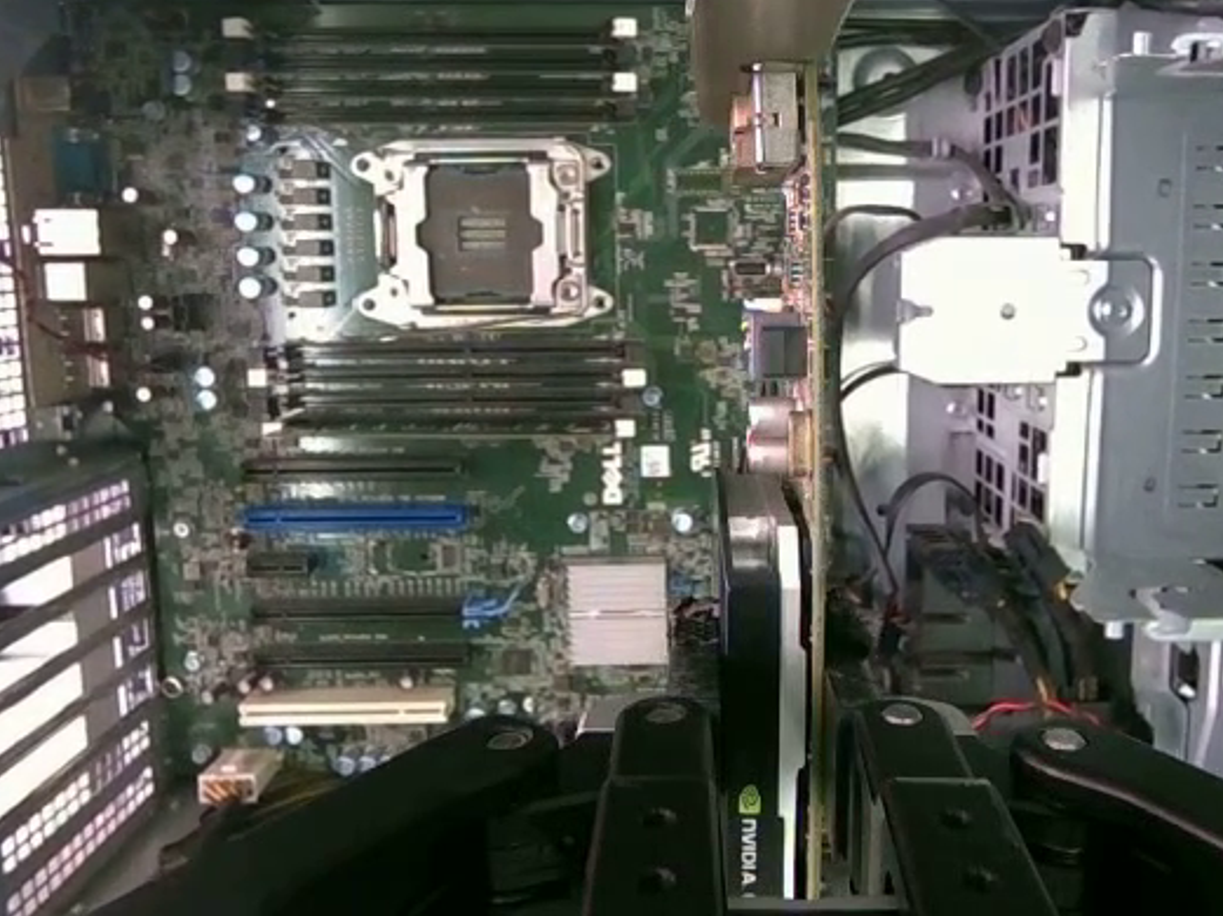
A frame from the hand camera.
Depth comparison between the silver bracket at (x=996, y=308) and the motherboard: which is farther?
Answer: motherboard
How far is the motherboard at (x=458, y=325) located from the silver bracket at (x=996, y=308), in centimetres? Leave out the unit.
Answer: 21.0
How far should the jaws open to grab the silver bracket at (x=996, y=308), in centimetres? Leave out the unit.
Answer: 4.7
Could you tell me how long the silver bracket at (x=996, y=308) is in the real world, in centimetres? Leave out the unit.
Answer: 8.4
